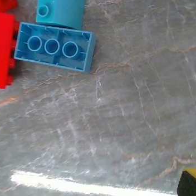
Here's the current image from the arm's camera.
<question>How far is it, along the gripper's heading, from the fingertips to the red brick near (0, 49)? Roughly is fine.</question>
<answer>12 centimetres from the fingertips.</answer>
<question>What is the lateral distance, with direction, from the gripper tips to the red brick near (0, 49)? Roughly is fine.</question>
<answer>Roughly 6 centimetres to the left for the red brick near (0, 49).</answer>
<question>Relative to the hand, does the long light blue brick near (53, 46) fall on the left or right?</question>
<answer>The answer is left.</answer>
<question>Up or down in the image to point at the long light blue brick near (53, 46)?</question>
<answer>Up, in its own frame.</answer>
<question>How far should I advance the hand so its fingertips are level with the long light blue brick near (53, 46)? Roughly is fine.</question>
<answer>Looks like 12 centimetres.</answer>
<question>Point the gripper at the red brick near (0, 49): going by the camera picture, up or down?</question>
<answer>Shift up.</answer>
